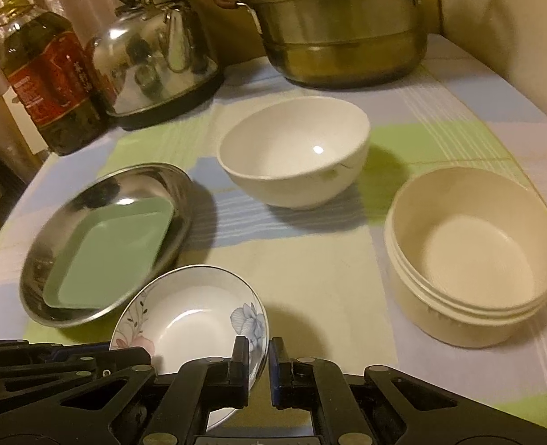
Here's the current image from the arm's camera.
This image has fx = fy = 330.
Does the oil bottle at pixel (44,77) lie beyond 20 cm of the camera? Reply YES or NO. YES.
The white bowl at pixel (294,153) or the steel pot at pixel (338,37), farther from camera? steel pot
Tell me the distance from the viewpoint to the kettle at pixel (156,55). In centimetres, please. 45.2
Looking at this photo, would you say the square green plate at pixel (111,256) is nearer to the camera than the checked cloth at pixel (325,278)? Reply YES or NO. NO.
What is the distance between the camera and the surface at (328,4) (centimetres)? 34.5
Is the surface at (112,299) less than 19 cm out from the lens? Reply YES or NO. NO.
